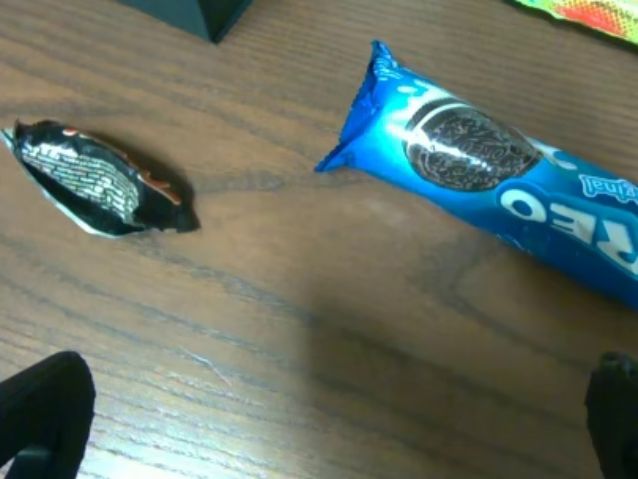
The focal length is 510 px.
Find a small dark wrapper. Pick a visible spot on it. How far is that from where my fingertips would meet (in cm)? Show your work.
Where the fingertips would meet: at (336, 393), depth ~ 9.5 cm
Small dark wrapper: at (115, 200), depth ~ 18.9 cm
Forward = object depth - fingertip depth = 18.9 - 9.5 = 9.4 cm
Right of the fingertips ~ -8.2 cm
Down from the fingertips ~ -3.7 cm
Distance = sqrt(forward**2 + right**2 + down**2) = sqrt(9.4**2 + (-8.2)**2 + (-3.7)**2) = 13.0 cm
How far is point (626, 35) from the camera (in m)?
0.23
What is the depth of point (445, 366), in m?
0.19
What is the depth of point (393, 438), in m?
0.18
